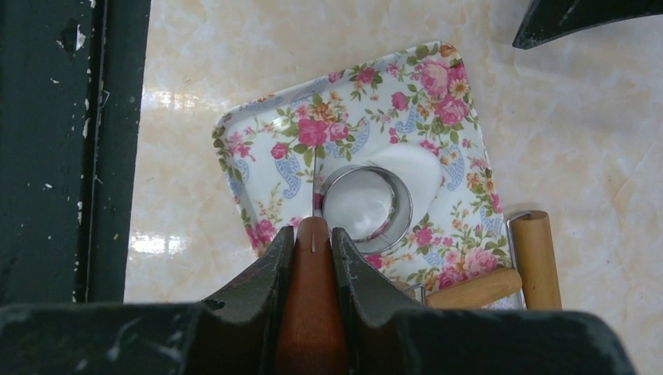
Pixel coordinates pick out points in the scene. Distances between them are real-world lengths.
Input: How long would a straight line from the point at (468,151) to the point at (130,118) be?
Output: 28.4 centimetres
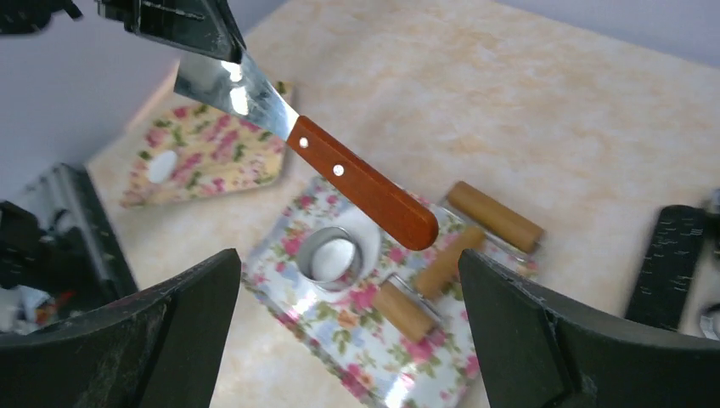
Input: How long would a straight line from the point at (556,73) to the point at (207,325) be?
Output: 53.1 centimetres
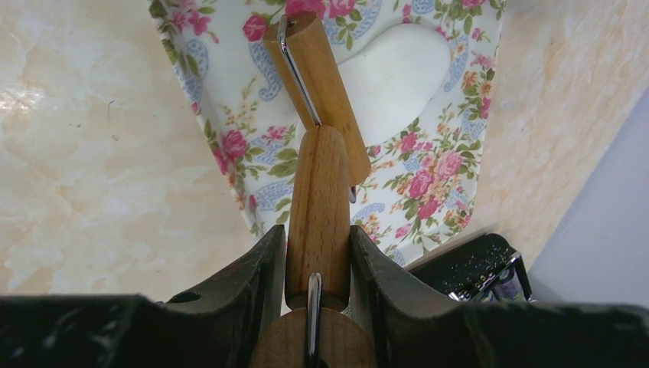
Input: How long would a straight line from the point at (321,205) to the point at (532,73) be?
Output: 28.3 centimetres
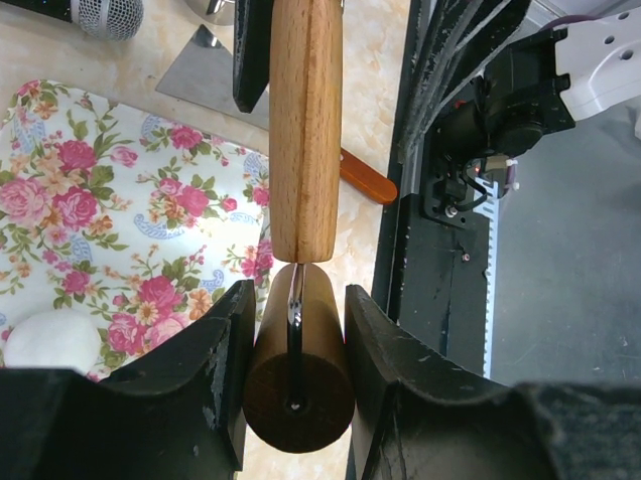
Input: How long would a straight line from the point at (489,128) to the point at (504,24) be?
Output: 26.1 centimetres
